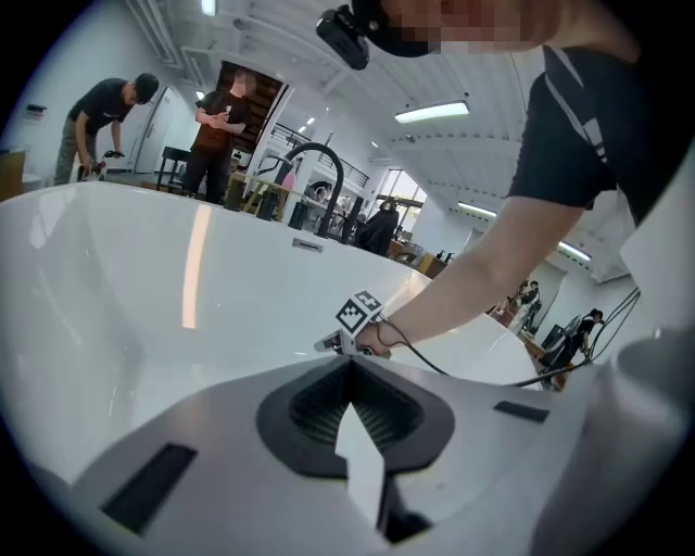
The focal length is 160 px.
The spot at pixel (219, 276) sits 38.4 centimetres from the camera.
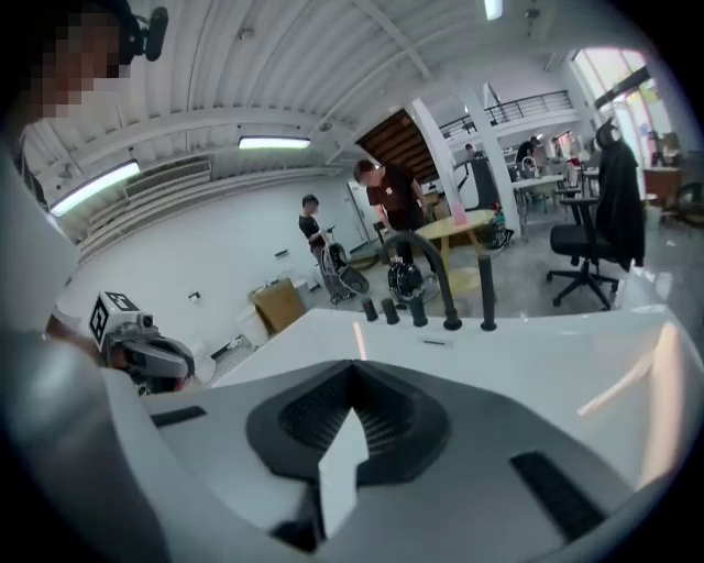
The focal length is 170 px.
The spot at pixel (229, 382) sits 58.8 centimetres from the camera.
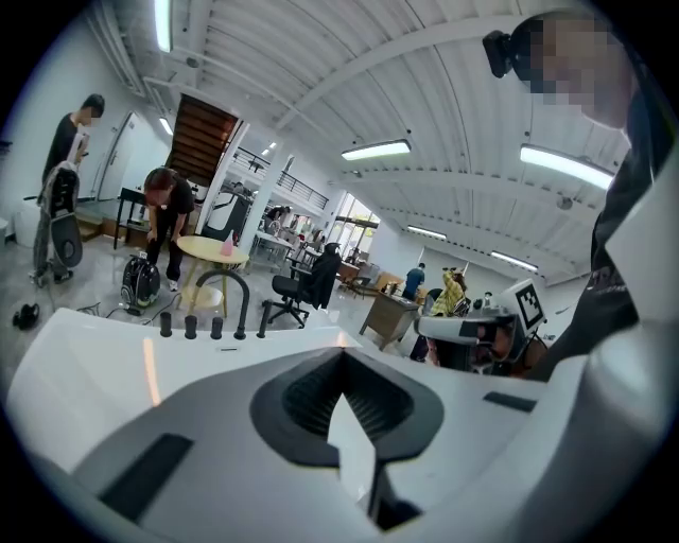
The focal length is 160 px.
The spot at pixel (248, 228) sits 260.5 centimetres from the camera.
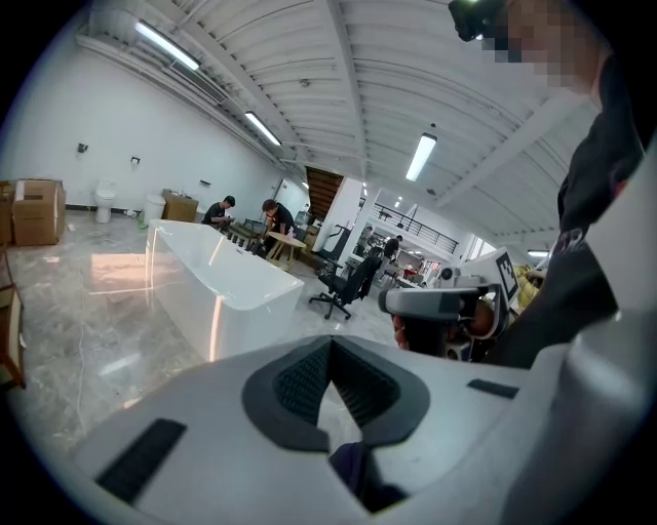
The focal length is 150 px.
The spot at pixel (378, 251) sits 191.1 centimetres from the camera.
